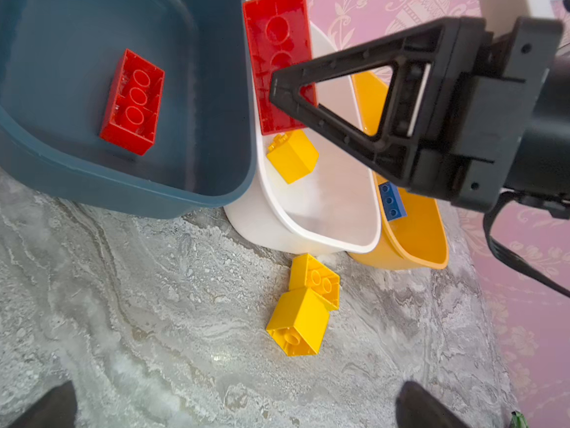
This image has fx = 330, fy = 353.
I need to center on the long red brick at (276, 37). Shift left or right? Right, I think.
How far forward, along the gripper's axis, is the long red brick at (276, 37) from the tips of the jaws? I'd say 133 millimetres.
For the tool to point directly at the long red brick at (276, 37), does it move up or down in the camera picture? Go up to aim at the long red brick at (276, 37).
